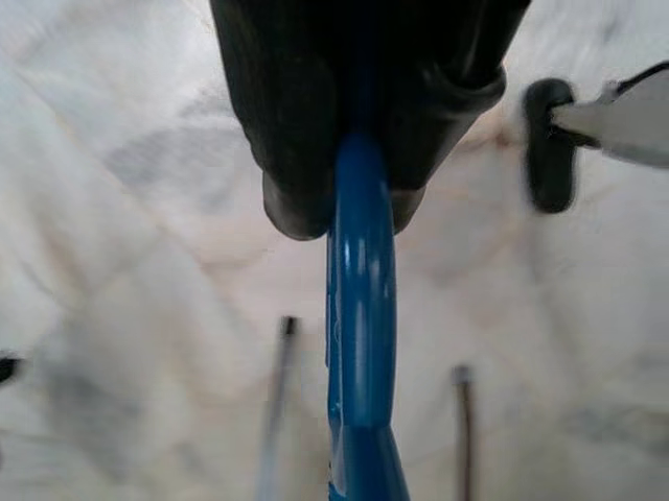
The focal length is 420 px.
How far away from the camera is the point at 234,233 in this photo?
2.012 ft

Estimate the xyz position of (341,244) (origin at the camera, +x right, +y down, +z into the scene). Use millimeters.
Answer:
(1, -2, 64)

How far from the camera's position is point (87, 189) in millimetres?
603

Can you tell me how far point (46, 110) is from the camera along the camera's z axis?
0.588 meters

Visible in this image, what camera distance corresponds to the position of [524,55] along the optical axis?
58.3cm

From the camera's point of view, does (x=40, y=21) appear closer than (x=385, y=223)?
No

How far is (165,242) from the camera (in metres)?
0.614

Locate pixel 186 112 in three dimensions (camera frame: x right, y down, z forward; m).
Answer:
(-0.210, -0.202, 0.591)

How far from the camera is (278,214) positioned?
0.087 m

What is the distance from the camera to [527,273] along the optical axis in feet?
2.045

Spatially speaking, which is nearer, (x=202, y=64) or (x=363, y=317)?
(x=363, y=317)

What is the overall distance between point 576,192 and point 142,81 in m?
0.643

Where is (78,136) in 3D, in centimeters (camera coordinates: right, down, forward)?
(-36.6, -16.9, 59.3)

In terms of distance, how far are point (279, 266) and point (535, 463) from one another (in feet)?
1.885

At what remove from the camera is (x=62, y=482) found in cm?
78.4

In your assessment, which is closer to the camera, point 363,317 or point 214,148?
point 363,317

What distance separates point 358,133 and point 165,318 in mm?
632

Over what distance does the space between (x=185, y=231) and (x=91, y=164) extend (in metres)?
0.164

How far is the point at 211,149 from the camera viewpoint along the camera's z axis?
59.9cm

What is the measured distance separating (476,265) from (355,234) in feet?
1.948

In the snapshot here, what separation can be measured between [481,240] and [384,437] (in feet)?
1.937
